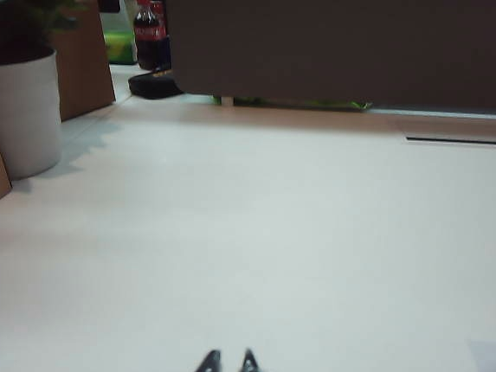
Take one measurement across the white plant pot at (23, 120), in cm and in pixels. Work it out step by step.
Physical span ≈ 13.8 cm
Opposite edges: (19, 63), (26, 177)
Span in pixels = √((26 − 19)² + (177 − 63)²) = 114 px
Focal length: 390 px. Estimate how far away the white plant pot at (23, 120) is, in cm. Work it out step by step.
Distance = focal length × physical span / span in pixels = 390 × 13.8 / 114 = 47.2 cm
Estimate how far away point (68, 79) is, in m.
0.63
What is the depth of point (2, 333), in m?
0.28
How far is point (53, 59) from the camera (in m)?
0.46
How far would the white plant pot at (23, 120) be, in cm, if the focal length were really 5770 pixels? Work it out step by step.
Distance = focal length × physical span / span in pixels = 5770 × 13.8 / 114 = 698.5 cm
